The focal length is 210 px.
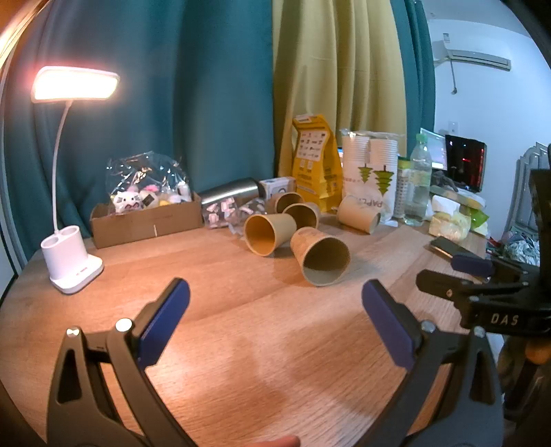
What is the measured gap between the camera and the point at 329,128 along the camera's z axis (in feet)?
1.580

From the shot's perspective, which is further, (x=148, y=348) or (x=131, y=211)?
(x=131, y=211)

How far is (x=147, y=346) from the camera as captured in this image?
62 millimetres

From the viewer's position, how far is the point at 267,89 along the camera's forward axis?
518 millimetres

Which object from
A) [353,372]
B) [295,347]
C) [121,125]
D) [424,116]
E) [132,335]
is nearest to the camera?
[132,335]

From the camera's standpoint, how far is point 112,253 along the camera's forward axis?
0.326 meters

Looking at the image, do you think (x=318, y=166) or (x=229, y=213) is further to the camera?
(x=318, y=166)

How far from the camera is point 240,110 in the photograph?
19.01 inches

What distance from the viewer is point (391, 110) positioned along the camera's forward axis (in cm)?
74.3

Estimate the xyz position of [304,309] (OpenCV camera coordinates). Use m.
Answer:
(0.036, 0.103, 0.239)

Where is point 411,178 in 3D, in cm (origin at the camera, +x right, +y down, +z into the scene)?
(34.6, -11.6, 44.2)

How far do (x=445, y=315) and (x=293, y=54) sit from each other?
0.689 m

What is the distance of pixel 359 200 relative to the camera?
44.9 centimetres

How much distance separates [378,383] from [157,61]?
701 mm

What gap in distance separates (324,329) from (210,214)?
331 millimetres

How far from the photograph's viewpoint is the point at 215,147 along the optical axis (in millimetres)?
489

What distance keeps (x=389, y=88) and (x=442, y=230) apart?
2.308 feet

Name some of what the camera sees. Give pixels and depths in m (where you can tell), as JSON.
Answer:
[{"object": "water bottle", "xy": [418, 182]}, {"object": "wooden table", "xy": [241, 344], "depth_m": 0.188}, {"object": "yellow bag", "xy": [315, 165], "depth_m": 0.534}, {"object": "steel flask", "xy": [231, 194], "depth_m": 0.496}, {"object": "lit white desk lamp", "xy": [74, 261]}]
